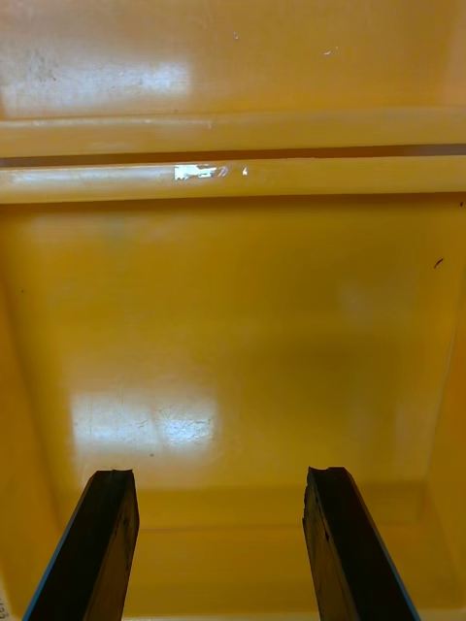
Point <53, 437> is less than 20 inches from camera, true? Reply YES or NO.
YES
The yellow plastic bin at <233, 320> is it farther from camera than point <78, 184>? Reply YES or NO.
YES
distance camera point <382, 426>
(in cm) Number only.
28.1
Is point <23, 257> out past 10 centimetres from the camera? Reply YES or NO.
YES
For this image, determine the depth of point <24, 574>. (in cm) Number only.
26.8
